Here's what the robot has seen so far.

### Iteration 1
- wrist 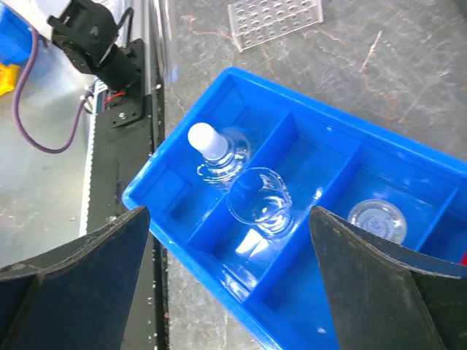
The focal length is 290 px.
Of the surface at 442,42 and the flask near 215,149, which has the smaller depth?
Pretty sure it's the flask near 215,149.
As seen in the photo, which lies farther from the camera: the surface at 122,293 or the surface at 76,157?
The surface at 76,157.
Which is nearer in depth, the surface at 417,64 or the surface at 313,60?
The surface at 417,64 is closer to the camera.
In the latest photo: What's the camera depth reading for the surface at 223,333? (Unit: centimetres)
Maybe 30.3 centimetres.

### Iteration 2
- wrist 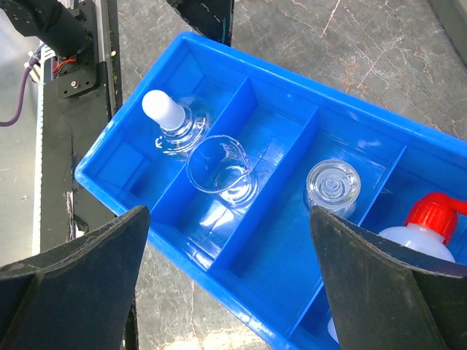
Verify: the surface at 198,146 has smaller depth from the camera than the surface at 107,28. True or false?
true
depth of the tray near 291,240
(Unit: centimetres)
Approximately 29.1 centimetres.
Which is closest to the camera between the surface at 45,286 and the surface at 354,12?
The surface at 45,286, by the look of it.
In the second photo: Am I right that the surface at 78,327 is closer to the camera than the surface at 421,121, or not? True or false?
true

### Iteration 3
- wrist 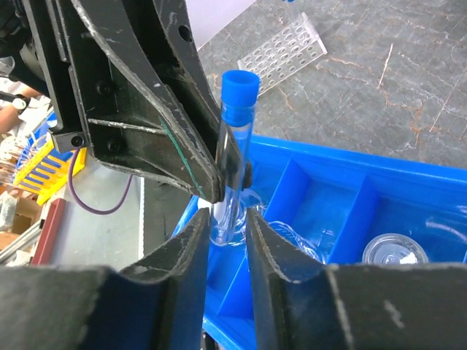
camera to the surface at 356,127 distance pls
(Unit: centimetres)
Roughly 34.7 centimetres.
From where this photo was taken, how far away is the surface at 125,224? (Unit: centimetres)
55.7 centimetres or so.
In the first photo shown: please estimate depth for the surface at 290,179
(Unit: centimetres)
Maybe 33.6 centimetres.

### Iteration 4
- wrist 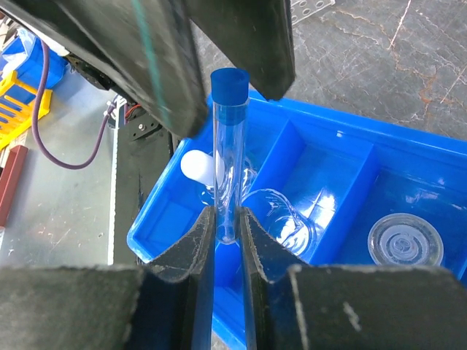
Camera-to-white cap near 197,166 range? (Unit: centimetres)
Roughly 25.6 centimetres.
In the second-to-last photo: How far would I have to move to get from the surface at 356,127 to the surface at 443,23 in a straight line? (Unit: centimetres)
Around 15.7 centimetres, point to point.
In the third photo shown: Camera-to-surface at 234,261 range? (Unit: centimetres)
The depth is 36.4 centimetres.
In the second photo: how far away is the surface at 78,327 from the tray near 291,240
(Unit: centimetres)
Approximately 23.6 centimetres.
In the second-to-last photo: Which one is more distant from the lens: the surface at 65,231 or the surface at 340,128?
The surface at 65,231, by depth.
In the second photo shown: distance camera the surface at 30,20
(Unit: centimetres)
37.8 centimetres or so.
